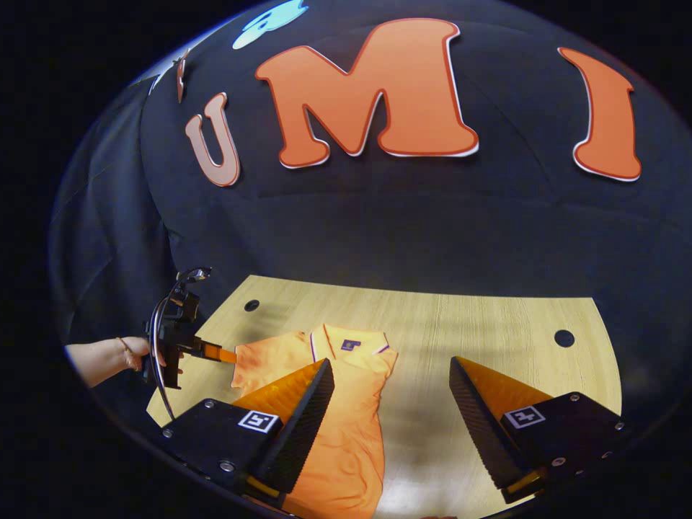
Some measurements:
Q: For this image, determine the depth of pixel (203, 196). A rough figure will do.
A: Estimated at 63 centimetres.
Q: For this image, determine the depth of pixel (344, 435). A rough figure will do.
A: Estimated at 29 centimetres.
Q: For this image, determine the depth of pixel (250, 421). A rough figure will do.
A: Estimated at 7 centimetres.
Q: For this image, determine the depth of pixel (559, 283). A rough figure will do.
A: Estimated at 37 centimetres.
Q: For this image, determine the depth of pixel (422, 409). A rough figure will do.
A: Estimated at 31 centimetres.
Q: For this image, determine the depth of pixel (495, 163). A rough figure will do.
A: Estimated at 27 centimetres.
